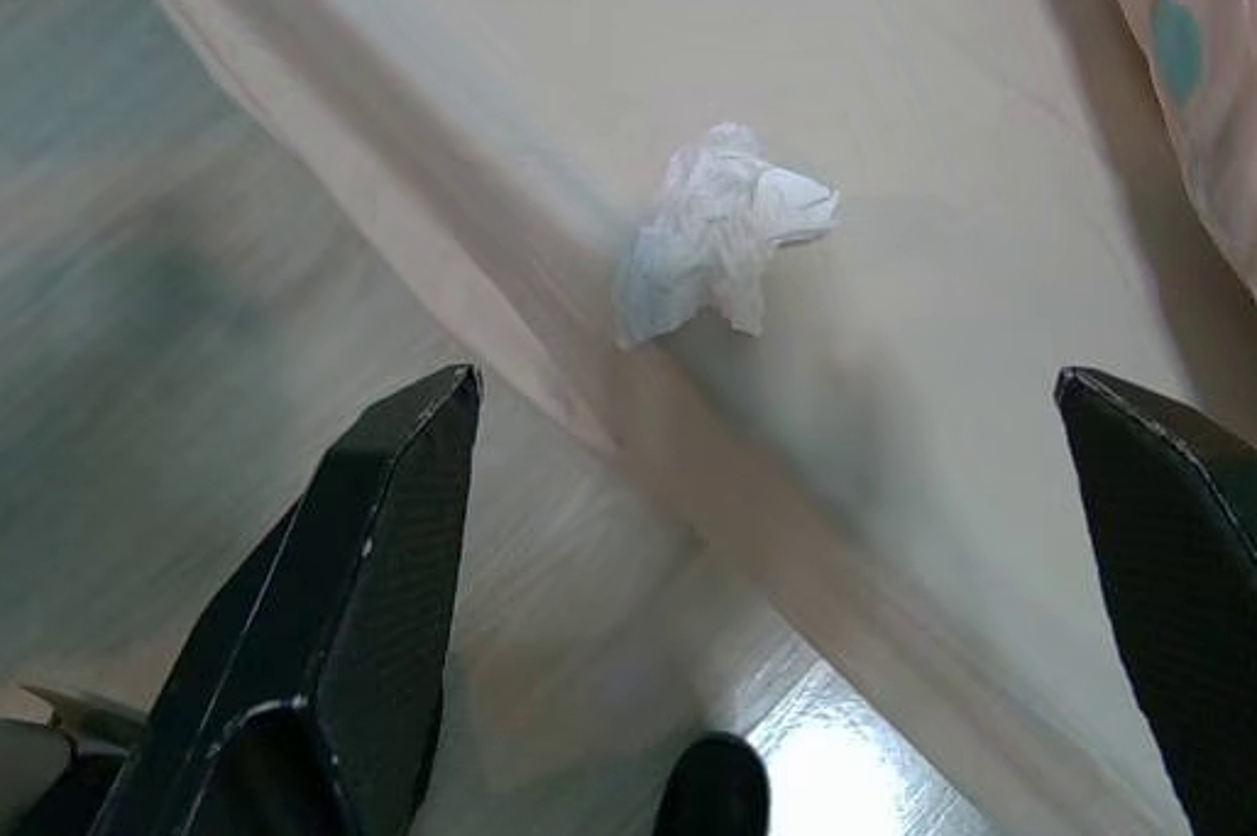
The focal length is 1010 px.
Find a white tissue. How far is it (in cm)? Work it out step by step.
Pixel: (729, 206)
Endpoints: (649, 338), (772, 164)
Size in the image = sqrt((772 - 649)^2 + (338 - 164)^2) = 213 px
Physical size: about 6.4 cm
Distance from the camera = focal length * physical size / size in the image = 1010 * 6.4 / 213 = 30.3 cm
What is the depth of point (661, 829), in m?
0.644
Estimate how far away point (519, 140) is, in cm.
34.6
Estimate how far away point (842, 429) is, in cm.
30.3
